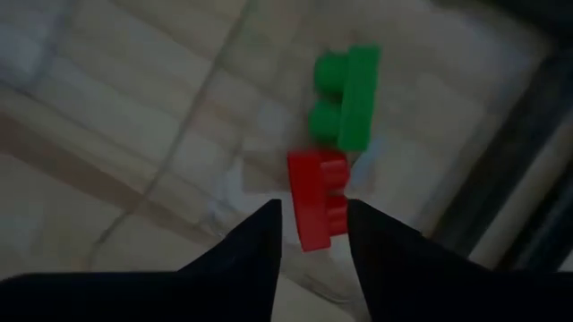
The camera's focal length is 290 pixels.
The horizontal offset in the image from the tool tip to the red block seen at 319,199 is 0.8 cm to the right.
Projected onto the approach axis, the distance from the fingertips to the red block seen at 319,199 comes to 6.4 cm.
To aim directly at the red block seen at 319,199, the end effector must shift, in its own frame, down.
